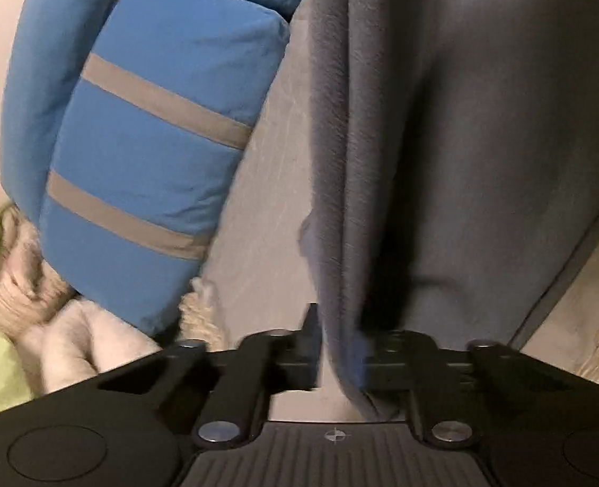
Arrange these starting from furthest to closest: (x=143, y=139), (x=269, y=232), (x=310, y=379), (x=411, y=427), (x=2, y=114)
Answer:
(x=2, y=114) → (x=143, y=139) → (x=269, y=232) → (x=310, y=379) → (x=411, y=427)

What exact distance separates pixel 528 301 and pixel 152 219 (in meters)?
0.58

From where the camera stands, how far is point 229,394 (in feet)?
0.25

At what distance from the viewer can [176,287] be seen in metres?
0.66

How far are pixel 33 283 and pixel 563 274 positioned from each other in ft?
2.75

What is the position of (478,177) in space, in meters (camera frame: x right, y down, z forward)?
(0.071, -0.026, 0.143)

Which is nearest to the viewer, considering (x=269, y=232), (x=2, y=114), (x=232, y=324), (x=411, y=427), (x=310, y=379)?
(x=411, y=427)

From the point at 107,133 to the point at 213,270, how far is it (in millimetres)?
284

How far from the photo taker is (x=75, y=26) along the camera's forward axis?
0.56m

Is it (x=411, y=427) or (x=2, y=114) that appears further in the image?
(x=2, y=114)

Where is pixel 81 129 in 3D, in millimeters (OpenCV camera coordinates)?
(-369, -184, 570)

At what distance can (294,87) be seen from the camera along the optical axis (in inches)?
17.69

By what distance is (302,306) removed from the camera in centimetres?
31.6

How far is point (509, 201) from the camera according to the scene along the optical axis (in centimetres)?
13.8

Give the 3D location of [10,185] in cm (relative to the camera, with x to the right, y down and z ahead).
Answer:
(-69.9, -12.6, 75.4)

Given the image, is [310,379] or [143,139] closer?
[310,379]

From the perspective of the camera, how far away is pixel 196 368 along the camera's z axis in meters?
0.09

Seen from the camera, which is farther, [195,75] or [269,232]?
[195,75]

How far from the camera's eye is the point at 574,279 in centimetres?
12.1

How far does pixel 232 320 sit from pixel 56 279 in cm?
46.8

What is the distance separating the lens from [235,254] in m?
0.55

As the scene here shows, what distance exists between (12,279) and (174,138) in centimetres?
45.4

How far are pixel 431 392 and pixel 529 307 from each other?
0.287 feet
